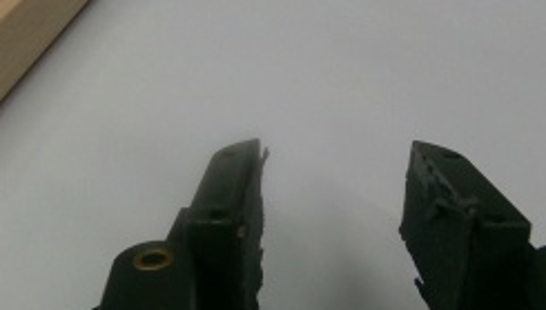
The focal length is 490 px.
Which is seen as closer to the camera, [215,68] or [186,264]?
[186,264]

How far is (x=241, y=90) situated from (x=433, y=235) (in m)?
0.126

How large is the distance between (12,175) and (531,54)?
224 mm

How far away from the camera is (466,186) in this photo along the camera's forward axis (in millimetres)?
81

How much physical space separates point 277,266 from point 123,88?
0.097 metres

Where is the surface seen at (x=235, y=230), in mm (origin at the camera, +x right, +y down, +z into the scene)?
(-6, 11, 72)

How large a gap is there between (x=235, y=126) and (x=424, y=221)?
107 millimetres

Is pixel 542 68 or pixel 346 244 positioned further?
pixel 542 68

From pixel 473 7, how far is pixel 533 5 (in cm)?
3.4

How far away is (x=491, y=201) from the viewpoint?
7.6 cm

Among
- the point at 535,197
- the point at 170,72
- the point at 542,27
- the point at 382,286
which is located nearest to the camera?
the point at 382,286

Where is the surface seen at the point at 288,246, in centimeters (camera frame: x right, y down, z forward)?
(0.5, 2.9, 15.6)

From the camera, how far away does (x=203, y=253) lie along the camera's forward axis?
0.073 m

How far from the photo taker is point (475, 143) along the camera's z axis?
0.187 meters

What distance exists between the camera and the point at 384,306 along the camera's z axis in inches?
5.69

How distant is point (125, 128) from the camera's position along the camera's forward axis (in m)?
0.182

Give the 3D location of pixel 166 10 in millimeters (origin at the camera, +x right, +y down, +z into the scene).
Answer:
(-50, -68, 228)

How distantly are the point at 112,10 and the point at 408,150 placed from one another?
14.8cm

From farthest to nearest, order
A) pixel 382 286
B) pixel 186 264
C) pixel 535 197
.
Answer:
pixel 535 197 > pixel 382 286 > pixel 186 264

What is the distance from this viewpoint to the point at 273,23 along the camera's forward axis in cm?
22.6

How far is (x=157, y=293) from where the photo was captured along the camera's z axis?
64mm

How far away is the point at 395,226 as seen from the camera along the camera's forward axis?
16.2cm
